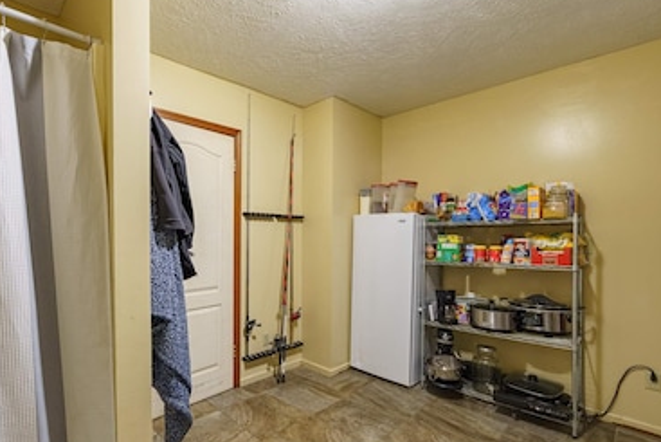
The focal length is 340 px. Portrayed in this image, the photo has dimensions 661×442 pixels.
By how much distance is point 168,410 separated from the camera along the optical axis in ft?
3.66

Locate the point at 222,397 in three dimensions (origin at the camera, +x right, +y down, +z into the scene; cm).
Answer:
(-80, 124, 219)

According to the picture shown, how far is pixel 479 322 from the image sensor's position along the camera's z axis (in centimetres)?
256

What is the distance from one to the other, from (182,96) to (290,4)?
0.90 meters

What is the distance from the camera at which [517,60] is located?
2563mm

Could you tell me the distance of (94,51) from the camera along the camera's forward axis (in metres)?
0.95

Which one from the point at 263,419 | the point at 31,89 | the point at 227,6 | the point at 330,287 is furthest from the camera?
the point at 330,287

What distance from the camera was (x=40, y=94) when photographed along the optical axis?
89 cm

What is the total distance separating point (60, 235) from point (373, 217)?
2247mm

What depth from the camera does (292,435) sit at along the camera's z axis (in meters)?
1.84

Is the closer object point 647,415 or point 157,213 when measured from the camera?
point 157,213

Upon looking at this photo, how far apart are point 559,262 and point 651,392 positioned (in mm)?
871

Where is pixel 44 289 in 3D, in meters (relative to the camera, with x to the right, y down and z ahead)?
(-0.91, 0.21, 0.86)

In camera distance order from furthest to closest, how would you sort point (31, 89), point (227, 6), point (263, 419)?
point (263, 419) → point (227, 6) → point (31, 89)

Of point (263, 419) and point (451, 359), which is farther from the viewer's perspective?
point (451, 359)

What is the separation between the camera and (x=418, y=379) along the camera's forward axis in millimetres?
2713

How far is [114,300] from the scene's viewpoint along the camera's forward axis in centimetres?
89

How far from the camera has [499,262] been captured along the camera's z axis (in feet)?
8.40

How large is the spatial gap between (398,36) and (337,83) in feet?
2.04

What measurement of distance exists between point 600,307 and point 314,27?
7.79 feet

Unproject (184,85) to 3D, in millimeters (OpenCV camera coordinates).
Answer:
(-1018, -883, 2145)

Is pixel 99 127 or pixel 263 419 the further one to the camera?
pixel 263 419

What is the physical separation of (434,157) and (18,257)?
2903 mm
